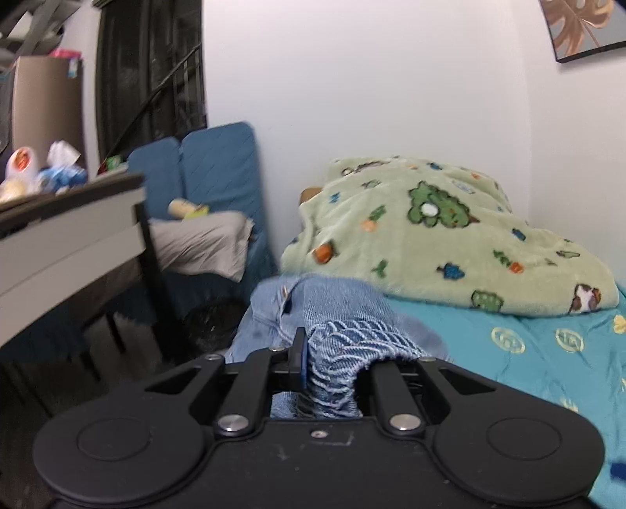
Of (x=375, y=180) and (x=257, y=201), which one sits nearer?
(x=375, y=180)

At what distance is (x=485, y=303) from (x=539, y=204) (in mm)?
862

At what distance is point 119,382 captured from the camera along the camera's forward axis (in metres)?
0.906

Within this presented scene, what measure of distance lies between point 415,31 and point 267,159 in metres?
0.865

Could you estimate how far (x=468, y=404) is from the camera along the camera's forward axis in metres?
0.062

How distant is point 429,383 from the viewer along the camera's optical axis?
8.1 centimetres

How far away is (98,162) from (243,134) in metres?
1.121

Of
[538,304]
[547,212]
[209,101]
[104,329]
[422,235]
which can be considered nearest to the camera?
[538,304]

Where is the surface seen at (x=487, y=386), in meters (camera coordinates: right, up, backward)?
(0.049, -0.035, -0.071)

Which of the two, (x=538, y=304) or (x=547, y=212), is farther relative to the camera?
(x=547, y=212)

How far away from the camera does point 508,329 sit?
1.541 feet

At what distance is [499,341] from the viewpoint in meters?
0.439

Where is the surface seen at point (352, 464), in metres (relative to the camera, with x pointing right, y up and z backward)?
(0.006, -0.038, -0.047)

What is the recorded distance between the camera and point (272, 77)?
1.022 meters

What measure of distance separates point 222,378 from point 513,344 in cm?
52.2

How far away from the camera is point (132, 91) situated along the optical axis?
1.172 meters

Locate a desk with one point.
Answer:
(59,235)

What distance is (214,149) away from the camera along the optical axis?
1089mm
